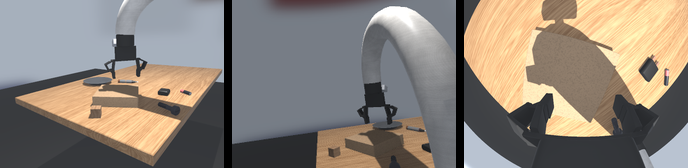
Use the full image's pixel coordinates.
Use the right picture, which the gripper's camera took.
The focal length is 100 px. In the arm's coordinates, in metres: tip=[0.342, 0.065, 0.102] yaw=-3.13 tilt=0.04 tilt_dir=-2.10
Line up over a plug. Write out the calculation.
Plug: at (649, 69)
Where the gripper would land: (582, 86)
Gap right in the image ≈ 0.163 m
Gap up in the image ≈ 0.037 m
Image right, in the arm's axes = (cos(yaw), sin(yaw)) = (cos(-3.13), sin(-3.13)) = (-1.000, -0.012)
Image up, in the arm's axes = (-sin(yaw), cos(yaw)) = (0.012, -1.000)
Move = gap right * image right + gap up * image up = 0.163 * (-1.000, -0.012) + 0.037 * (0.012, -1.000) = (-0.163, -0.039) m
Target = tip + move = (0.342, 0.065) + (-0.163, -0.039) = (0.179, 0.026) m
Distance to move = sqrt((-0.163)^2 + (-0.039)^2) = 0.168 m
Lined up before the move (within 0.02 m)? 0.168 >= 0.02, so no
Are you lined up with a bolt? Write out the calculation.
Bolt: at (616, 127)
Where the gripper would land: (582, 86)
Gap right in the image ≈ 0.104 m
Gap up in the image ≈ -0.133 m
Image right, in the arm's axes = (cos(yaw), sin(yaw)) = (cos(-3.13), sin(-3.13)) = (-1.000, -0.012)
Image up, in the arm's axes = (-sin(yaw), cos(yaw)) = (0.012, -1.000)
Move = gap right * image right + gap up * image up = 0.104 * (-1.000, -0.012) + (-0.133) * (0.012, -1.000) = (-0.106, 0.132) m
Target = tip + move = (0.342, 0.065) + (-0.106, 0.132) = (0.236, 0.197) m
Distance to move = sqrt((-0.106)^2 + 0.132^2) = 0.169 m
Lined up (within 0.02 m)? 0.169 >= 0.02, so no
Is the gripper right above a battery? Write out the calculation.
Battery: at (666, 77)
Where the gripper would land: (582, 86)
Gap right in the image ≈ 0.256 m
Gap up in the image ≈ 0.020 m
Image right, in the arm's axes = (cos(yaw), sin(yaw)) = (cos(-3.13), sin(-3.13)) = (-1.000, -0.012)
Image up, in the arm's axes = (-sin(yaw), cos(yaw)) = (0.012, -1.000)
Move = gap right * image right + gap up * image up = 0.256 * (-1.000, -0.012) + 0.020 * (0.012, -1.000) = (-0.256, -0.023) m
Target = tip + move = (0.342, 0.065) + (-0.256, -0.023) = (0.086, 0.042) m
Distance to move = sqrt((-0.256)^2 + (-0.023)^2) = 0.257 m
Lined up (within 0.02 m)? 0.257 >= 0.02, so no
